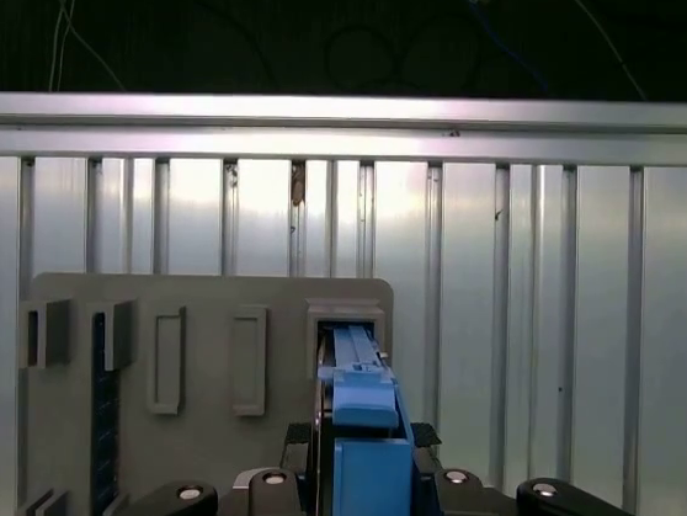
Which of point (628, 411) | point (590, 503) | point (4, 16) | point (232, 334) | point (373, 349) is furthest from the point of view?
point (4, 16)

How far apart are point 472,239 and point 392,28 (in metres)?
0.956

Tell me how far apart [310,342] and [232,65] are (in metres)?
1.003

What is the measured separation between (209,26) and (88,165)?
950 mm

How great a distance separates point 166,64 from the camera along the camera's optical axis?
1.092 meters

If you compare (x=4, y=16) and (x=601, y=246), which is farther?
(x=4, y=16)

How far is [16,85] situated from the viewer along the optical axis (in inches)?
42.84

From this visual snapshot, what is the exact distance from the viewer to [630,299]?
0.294m

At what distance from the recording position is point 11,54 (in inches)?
42.79

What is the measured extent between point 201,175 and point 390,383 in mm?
194

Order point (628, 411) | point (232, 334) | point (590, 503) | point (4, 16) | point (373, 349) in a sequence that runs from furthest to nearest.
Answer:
1. point (4, 16)
2. point (628, 411)
3. point (232, 334)
4. point (373, 349)
5. point (590, 503)

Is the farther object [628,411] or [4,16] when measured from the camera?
[4,16]

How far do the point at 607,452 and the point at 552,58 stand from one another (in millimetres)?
1048

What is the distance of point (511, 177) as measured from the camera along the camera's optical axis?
0.290 m

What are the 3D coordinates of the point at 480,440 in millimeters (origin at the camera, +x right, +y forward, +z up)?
(81, 290, -107)

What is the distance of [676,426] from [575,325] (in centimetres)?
8.6

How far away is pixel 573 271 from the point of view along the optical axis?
29.3cm

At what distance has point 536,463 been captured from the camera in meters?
0.292

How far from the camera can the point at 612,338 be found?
0.293 meters

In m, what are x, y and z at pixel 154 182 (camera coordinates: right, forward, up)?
(-0.111, 0.283, 0.044)

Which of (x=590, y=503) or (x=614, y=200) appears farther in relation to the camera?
(x=614, y=200)

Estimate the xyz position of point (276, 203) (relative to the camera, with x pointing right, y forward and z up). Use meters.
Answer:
(-0.039, 0.285, 0.032)

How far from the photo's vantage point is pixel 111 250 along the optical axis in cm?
28.2
